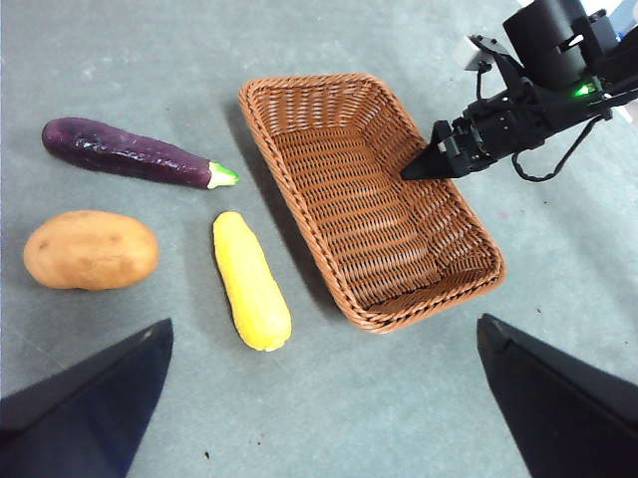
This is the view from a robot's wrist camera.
From the camera's perspective, if the gripper moves sideways to knock the purple eggplant aside, is the gripper side closest to the purple eggplant its right or left?
[A] right
[B] left
B

If the robot shifts sideways to the camera's right, does it go away from or toward the purple eggplant?
[A] toward
[B] away from
B

Suppose a robot must pull the potato, not push it, so it ends up further off-centre in the image. Which side of the potato should the gripper hold, right or left?
[A] left
[B] right
A

To fix the centring error on the potato, should the camera be rotated left or right?
[A] left
[B] right
A

Taking image rows numbered from the top, is the row of the potato minus the row of the purple eggplant positive or negative?
[A] positive
[B] negative
A

